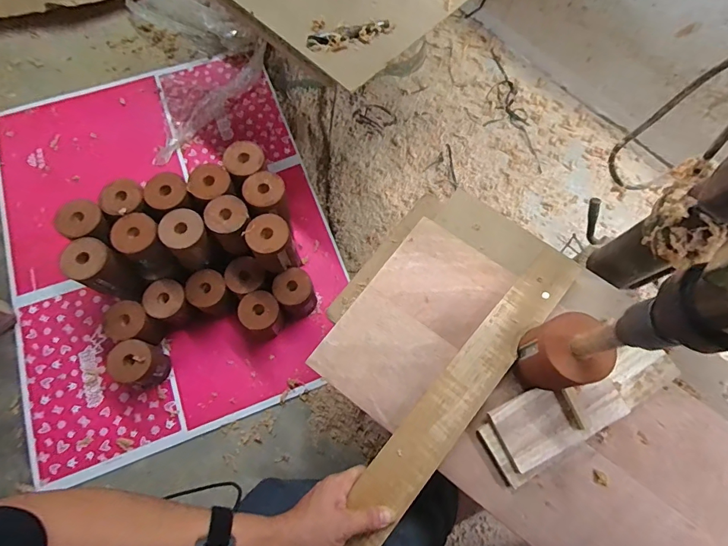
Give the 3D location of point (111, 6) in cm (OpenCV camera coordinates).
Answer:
(-68.5, -72.5, 110.8)

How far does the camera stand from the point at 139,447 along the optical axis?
30.80 inches

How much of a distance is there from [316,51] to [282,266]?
0.391 meters

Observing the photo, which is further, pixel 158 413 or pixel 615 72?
pixel 615 72

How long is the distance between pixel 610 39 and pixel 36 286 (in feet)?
4.651

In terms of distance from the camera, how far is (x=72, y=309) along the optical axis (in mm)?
872

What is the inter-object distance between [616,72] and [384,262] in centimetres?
88.4

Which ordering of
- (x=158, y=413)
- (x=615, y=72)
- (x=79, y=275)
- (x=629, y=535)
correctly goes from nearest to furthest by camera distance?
(x=629, y=535)
(x=79, y=275)
(x=158, y=413)
(x=615, y=72)

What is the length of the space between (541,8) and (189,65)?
92.6 cm

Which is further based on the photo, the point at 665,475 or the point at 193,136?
the point at 193,136

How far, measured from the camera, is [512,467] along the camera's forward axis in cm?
48.3

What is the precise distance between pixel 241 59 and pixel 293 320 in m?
0.729

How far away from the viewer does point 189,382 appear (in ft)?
2.736

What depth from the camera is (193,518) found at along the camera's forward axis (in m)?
0.388

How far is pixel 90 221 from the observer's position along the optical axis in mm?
748

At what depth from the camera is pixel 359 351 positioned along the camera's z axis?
1.759 ft

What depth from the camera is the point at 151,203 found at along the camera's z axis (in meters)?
0.748

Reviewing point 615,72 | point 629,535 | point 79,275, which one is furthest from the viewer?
point 615,72

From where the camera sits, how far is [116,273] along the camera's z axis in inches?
29.60

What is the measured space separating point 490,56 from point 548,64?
0.519 feet

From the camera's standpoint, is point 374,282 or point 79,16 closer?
point 374,282

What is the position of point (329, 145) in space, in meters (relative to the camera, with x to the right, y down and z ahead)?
(-0.087, -0.317, 1.016)

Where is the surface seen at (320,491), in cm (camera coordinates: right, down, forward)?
(-4.8, 23.8, 44.5)
